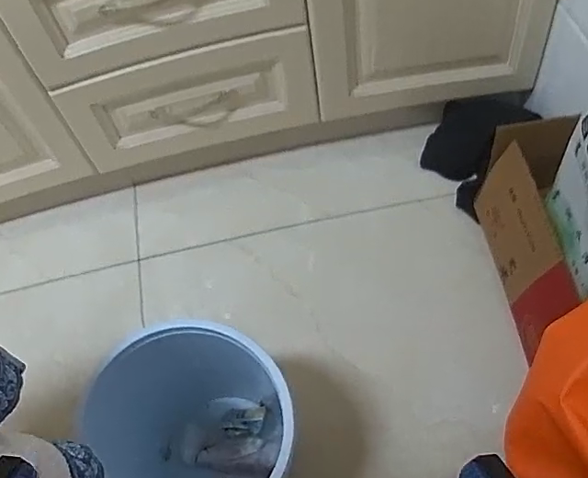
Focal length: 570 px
Give me the depth of the point at 204,323.
[A] 89 centimetres
[B] 30 centimetres
[C] 62 centimetres
[D] 43 centimetres
C
which is nearer, the point at 25,195 or the point at 325,460
[A] the point at 25,195
[B] the point at 325,460
B
Which is nearer to the camera, would you say: the point at 574,439 or the point at 271,411?
[A] the point at 574,439
[B] the point at 271,411
A
How far does the camera sit from the point at 428,15?
[A] 39 centimetres
[B] 80 centimetres
B
How far away from the viewer does the point at 342,447 sit?
[A] 79 centimetres
[B] 128 centimetres
A
What is the Euclidean distance between the point at 342,447 and the point at 204,323?
[A] 3 centimetres
[B] 7 centimetres
[C] 32 centimetres
[D] 15 centimetres
C
